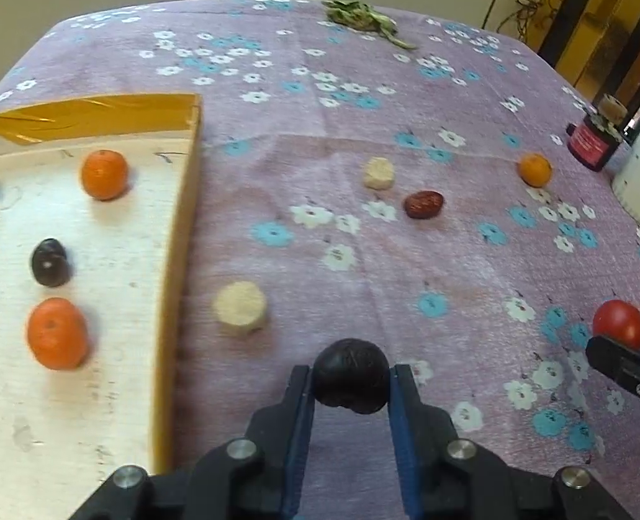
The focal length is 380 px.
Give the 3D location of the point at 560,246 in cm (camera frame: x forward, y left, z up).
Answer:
(27.4, -20.0, 1.4)

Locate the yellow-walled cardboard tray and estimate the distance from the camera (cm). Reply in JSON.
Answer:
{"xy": [174, 247], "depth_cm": 18.0}

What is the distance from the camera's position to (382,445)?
0.168 metres

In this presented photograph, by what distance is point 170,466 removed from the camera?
0.450 feet

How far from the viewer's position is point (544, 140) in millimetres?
380

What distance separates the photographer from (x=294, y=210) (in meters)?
0.246

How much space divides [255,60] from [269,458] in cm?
40.7

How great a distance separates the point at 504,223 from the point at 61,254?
308 millimetres

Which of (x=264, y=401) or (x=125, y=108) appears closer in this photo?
(x=264, y=401)

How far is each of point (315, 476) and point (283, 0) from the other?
0.634m

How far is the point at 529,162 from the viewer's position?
30.4 centimetres

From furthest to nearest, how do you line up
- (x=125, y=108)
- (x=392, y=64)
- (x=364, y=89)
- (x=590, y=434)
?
1. (x=392, y=64)
2. (x=364, y=89)
3. (x=125, y=108)
4. (x=590, y=434)

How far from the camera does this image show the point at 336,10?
0.479 meters

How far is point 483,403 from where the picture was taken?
18.6 cm

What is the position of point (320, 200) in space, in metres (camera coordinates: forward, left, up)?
(0.258, 0.000, 0.041)

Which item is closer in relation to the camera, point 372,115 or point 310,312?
point 310,312

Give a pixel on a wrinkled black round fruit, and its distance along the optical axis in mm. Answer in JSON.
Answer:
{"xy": [351, 375], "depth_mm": 111}

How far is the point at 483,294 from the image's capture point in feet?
0.728

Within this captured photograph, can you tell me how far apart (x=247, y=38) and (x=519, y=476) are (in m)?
0.499
